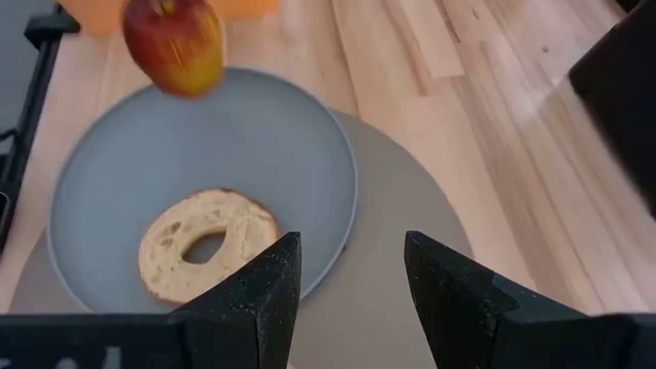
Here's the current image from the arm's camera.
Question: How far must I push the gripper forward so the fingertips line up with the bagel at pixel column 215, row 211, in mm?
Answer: The forward offset of the bagel at pixel column 215, row 211 from the gripper's fingertips along the gripper's pointing direction is 152 millimetres.

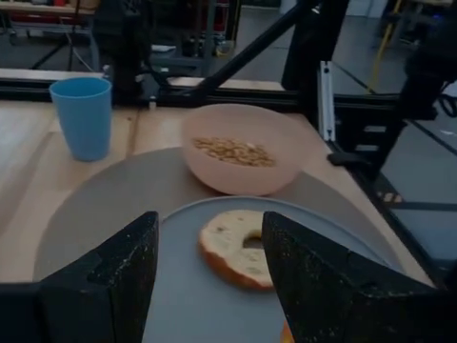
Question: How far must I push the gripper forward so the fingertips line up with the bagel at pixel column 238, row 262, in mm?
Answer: The forward offset of the bagel at pixel column 238, row 262 from the gripper's fingertips along the gripper's pointing direction is 142 millimetres.

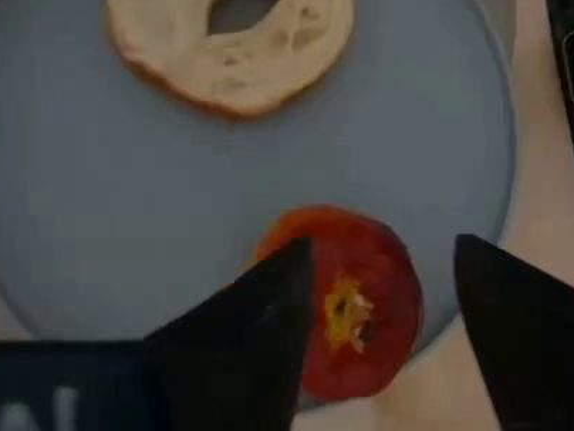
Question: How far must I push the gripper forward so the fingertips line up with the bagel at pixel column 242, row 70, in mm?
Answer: The forward offset of the bagel at pixel column 242, row 70 from the gripper's fingertips along the gripper's pointing direction is 115 millimetres.

